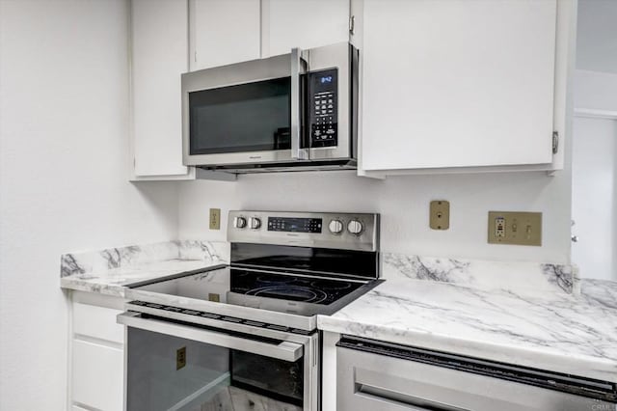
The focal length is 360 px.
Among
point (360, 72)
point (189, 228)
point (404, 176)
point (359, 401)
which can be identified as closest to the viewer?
point (359, 401)

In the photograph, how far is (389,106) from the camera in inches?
47.1

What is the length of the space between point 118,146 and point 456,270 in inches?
62.0

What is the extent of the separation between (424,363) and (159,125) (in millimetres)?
1436

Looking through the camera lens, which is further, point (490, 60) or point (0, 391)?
point (0, 391)

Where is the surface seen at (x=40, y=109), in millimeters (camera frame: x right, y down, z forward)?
(-1032, -369, 1395)

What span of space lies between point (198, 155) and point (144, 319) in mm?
653

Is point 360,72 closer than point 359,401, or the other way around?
point 359,401

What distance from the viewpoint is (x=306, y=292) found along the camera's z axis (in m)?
1.30

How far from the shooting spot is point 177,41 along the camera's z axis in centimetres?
159

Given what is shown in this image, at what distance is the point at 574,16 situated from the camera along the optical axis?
1095mm

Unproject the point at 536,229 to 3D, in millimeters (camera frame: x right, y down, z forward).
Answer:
(804, 83, 1278)

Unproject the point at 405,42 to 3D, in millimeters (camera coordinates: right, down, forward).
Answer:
(312, -523, 1167)

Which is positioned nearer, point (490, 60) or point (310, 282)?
point (490, 60)

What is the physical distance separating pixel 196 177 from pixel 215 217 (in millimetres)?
355

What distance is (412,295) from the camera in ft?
3.98

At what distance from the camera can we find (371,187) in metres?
1.54

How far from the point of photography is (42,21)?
1.40 meters

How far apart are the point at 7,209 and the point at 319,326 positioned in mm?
1190

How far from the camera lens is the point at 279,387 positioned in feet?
3.41

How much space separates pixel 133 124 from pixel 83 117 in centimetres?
22

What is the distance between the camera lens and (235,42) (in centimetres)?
148

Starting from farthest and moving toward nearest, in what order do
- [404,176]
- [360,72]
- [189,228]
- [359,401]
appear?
1. [189,228]
2. [404,176]
3. [360,72]
4. [359,401]
